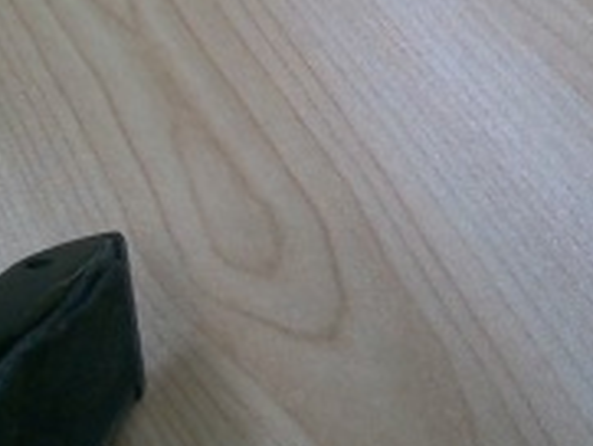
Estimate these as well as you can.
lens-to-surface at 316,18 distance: 12 cm.
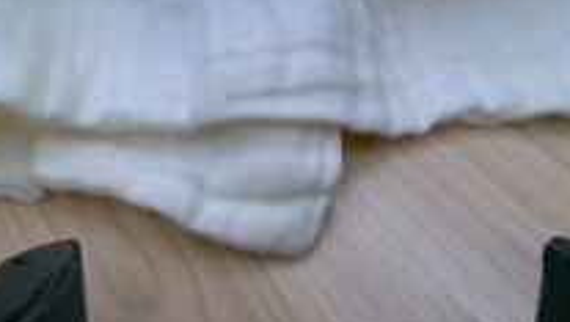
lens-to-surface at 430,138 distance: 13 cm.
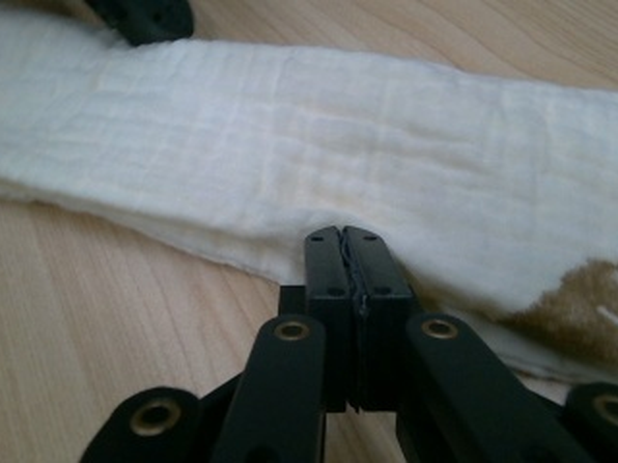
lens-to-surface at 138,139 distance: 12 cm.
